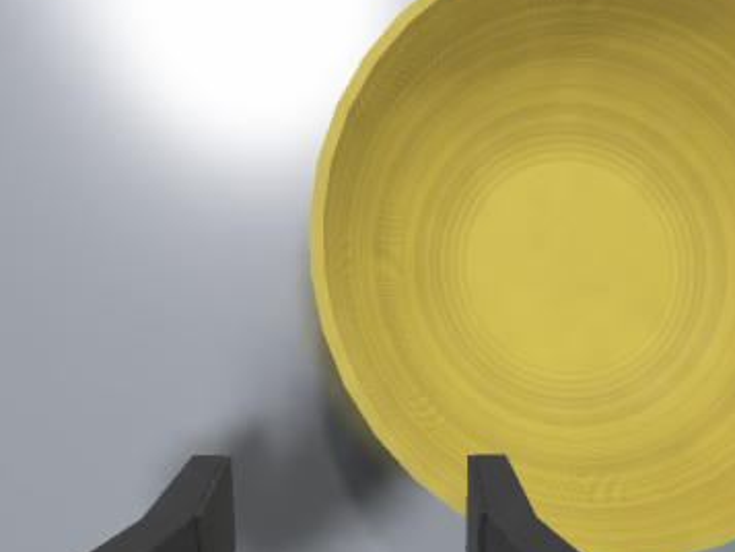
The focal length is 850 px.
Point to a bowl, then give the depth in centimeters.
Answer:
(612, 242), 24.5 centimeters

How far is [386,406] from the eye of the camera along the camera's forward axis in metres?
0.200

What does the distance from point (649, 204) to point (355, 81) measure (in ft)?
0.333

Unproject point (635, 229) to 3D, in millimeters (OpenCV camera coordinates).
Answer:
(79, -14, 246)

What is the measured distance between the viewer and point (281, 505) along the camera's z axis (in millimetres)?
232

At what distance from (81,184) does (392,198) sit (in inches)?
3.31

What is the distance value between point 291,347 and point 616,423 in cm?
9.4

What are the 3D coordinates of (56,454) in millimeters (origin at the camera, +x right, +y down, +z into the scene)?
(-82, 47, 229)

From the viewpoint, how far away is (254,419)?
9.22 inches

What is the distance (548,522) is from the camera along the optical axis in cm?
20.0

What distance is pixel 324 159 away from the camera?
7.69 inches

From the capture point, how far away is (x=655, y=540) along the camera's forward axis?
0.195 metres

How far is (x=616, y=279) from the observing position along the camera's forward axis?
24.4 centimetres

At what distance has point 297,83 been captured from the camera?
0.809 feet
